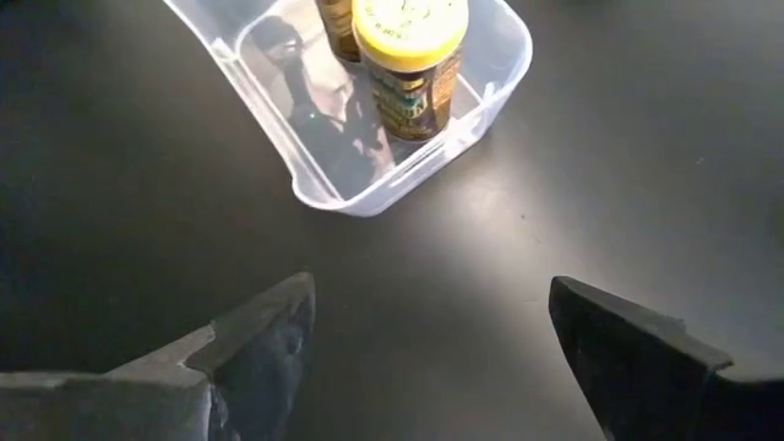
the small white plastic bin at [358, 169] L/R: left
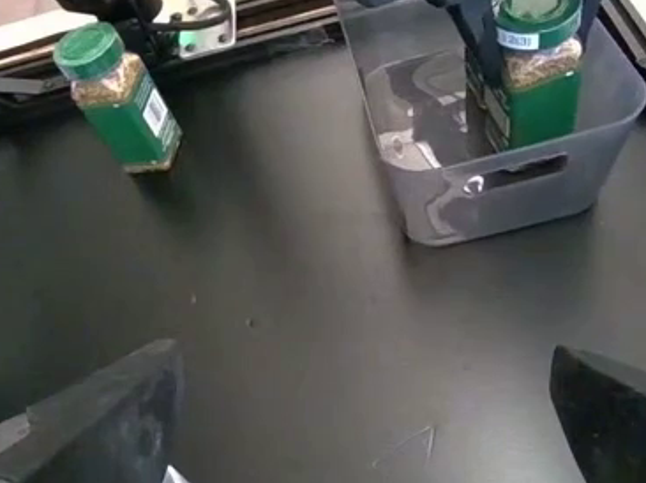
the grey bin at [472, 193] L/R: right
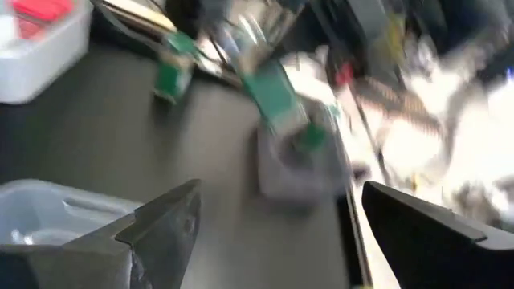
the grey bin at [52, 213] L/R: left
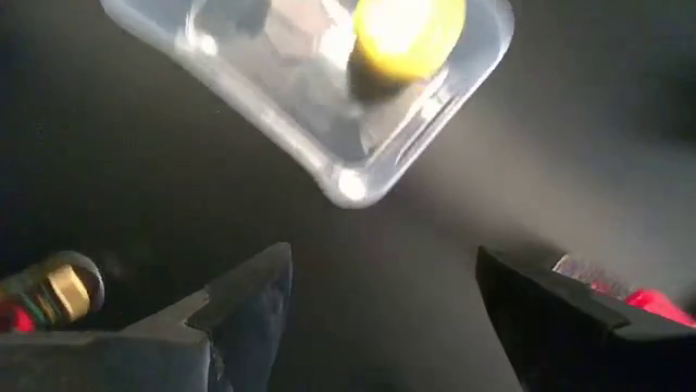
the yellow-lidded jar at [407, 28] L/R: right
